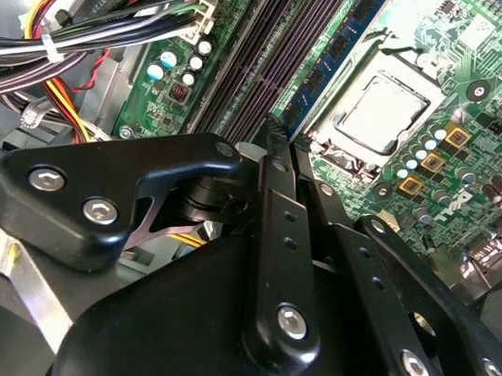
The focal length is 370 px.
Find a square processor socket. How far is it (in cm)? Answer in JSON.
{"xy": [388, 97], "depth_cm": 18.6}
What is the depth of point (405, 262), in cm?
10.7
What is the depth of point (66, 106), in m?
0.175
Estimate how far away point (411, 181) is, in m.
0.213
